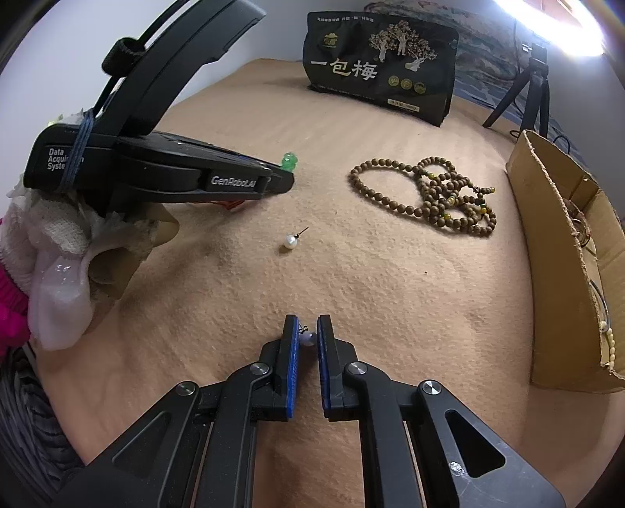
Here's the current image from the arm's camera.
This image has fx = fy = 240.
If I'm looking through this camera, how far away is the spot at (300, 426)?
10.2 cm
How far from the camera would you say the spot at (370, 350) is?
12.1 cm
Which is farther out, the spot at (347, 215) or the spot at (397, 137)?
The spot at (397, 137)
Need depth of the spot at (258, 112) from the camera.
28.8 cm
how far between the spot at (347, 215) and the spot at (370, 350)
9.6 cm
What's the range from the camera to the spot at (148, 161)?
6.5 cm
